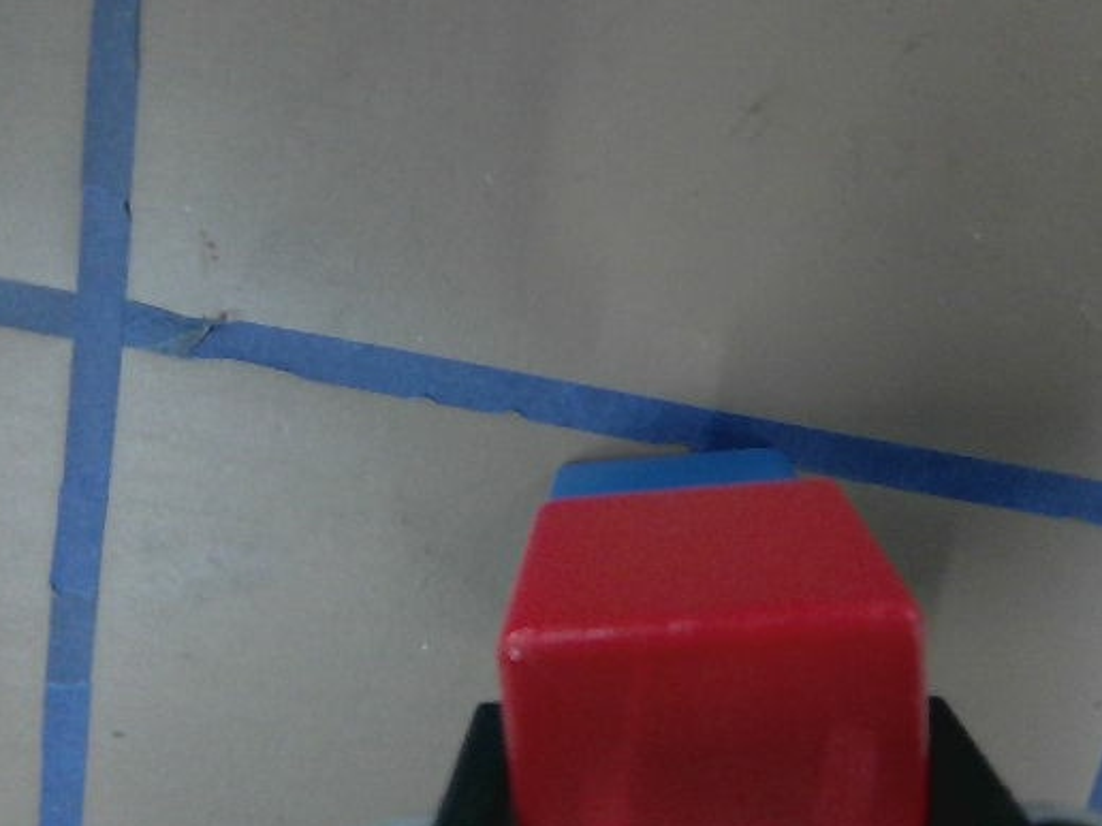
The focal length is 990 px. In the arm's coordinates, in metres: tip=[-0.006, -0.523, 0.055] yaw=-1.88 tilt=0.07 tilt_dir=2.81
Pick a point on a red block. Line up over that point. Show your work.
Red block: at (712, 671)
Going straight down, the gripper lands at: (709, 756)
Offset right in the picture: about -0.001 m
Offset up in the picture: about 0.030 m
Picture right, in the arm's axes = (cos(yaw), sin(yaw)) = (cos(-1.88), sin(-1.88)) = (-0.304, -0.953)
Picture up, in the arm's axes = (-sin(yaw), cos(yaw)) = (0.953, -0.304)
Move = offset right * picture right + offset up * picture up = -0.001 * (-0.304, -0.953) + 0.030 * (0.953, -0.304) = (0.029, -0.008) m
Target = tip + move = (-0.006, -0.523) + (0.029, -0.008) = (0.023, -0.531) m
Length of the move = sqrt(0.029^2 + (-0.008)^2) = 0.030 m
Lined up already (within 0.02 m)? 0.030 >= 0.02, so no
